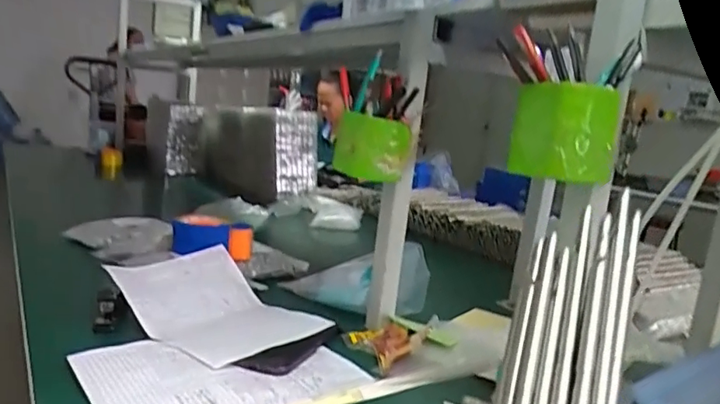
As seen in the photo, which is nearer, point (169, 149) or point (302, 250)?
point (302, 250)

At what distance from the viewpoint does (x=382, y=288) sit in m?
0.785

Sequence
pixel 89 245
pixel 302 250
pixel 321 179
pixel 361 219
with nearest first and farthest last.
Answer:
pixel 89 245
pixel 302 250
pixel 361 219
pixel 321 179

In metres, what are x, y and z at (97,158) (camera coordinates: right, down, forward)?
(-1.126, -0.185, 2.358)

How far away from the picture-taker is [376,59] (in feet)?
2.521

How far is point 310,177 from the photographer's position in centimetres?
187.8

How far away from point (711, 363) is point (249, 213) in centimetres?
123.5

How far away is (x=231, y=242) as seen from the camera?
0.960 meters

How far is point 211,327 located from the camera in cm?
78.6

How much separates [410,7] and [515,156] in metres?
0.272

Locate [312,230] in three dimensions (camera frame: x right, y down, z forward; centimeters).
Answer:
(-12.6, 7.6, 146.9)

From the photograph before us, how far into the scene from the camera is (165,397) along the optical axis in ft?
1.885

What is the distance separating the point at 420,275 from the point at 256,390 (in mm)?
357

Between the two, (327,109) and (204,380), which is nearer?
(204,380)

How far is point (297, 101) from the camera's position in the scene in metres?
2.824

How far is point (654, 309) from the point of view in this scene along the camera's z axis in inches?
38.58

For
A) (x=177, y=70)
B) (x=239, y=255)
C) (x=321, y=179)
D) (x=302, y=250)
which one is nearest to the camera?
(x=239, y=255)

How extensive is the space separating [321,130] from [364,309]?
1914 mm

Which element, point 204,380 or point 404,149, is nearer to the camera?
point 204,380

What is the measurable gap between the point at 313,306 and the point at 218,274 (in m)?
0.167

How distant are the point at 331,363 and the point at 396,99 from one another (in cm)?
34.9

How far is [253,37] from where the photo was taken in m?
1.295

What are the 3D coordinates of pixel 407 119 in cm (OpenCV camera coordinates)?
(6.2, -10.7, 70.8)
